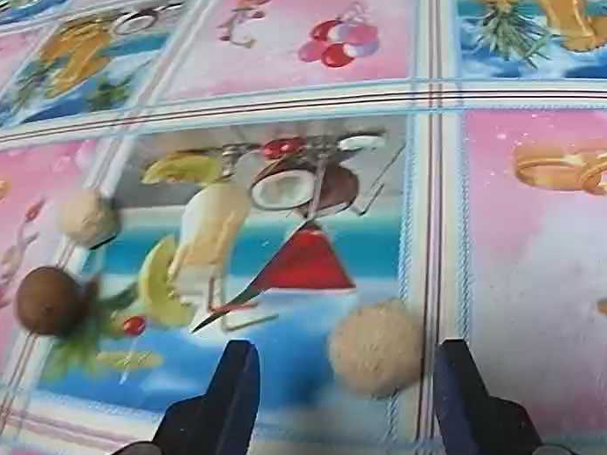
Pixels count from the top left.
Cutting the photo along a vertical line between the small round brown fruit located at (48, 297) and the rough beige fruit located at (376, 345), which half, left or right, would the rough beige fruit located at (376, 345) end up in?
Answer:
right
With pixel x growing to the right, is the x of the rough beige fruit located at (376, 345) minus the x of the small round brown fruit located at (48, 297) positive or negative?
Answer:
positive
